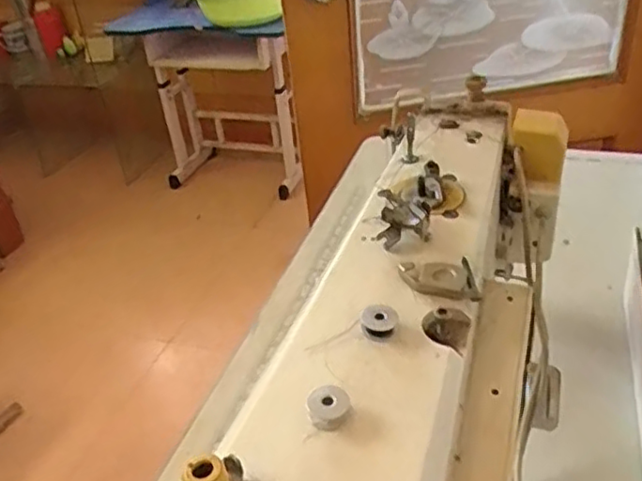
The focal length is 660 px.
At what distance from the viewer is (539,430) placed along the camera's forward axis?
1.900 ft

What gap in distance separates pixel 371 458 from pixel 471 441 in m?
0.061

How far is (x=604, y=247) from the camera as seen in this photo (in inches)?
32.36

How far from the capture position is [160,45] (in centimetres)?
271.6

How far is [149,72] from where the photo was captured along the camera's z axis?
2783mm

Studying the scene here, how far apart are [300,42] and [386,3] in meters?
0.193

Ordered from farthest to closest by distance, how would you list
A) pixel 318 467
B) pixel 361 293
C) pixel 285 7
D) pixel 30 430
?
pixel 30 430 > pixel 285 7 > pixel 361 293 > pixel 318 467

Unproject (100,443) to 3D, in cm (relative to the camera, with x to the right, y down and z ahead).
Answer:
(-52.5, 48.5, 156.2)

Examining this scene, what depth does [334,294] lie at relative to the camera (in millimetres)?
392

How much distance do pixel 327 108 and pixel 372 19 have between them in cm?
22.6

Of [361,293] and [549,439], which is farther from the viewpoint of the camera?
[549,439]

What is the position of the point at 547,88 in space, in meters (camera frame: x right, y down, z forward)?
(0.509, -0.340, 1.470)

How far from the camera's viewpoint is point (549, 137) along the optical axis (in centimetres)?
53.4

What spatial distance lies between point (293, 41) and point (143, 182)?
64.79 inches

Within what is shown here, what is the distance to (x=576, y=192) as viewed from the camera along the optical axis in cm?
91.8

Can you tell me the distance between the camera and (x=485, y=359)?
1.213 feet

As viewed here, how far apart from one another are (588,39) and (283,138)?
156.4 cm

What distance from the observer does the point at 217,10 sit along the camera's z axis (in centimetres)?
258.3

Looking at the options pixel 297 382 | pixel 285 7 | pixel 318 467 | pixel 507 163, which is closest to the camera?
pixel 318 467

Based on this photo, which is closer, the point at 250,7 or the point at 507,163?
the point at 507,163

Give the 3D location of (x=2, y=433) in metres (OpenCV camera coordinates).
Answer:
(-0.781, 0.473, 1.606)

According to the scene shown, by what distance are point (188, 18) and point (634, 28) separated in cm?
180.2

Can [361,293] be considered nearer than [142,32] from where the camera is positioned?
Yes
